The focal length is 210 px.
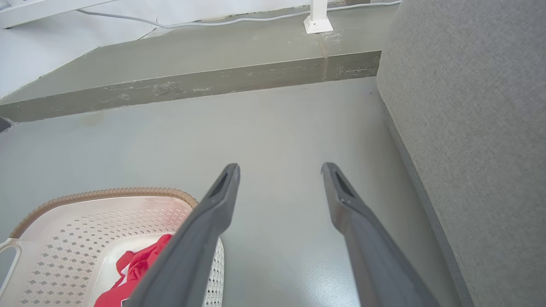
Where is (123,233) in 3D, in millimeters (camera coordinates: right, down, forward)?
(-249, 134, 347)

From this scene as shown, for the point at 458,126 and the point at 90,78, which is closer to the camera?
the point at 458,126

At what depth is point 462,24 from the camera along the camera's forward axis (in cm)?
18.8

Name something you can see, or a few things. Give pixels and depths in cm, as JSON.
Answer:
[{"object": "laundry basket", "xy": [106, 193], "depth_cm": 27.2}, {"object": "raised concrete step", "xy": [192, 85], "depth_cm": 55.7}, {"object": "grey upholstered block", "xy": [469, 128], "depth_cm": 18.2}]

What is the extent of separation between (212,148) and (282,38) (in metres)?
0.36

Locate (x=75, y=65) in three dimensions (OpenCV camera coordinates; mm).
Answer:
(-635, -285, 652)

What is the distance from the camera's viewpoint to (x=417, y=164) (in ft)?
0.88

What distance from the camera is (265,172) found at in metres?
0.42

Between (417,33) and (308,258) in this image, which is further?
(308,258)

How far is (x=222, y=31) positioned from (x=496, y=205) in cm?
71.8

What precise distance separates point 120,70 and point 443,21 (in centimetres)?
72.8

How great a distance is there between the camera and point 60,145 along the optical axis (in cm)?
55.7

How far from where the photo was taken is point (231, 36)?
2.023 feet

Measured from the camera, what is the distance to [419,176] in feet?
0.88

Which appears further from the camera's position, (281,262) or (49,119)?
(49,119)

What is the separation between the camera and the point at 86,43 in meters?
0.68

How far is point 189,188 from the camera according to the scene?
42.6cm

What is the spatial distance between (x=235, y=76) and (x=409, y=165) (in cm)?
43.4
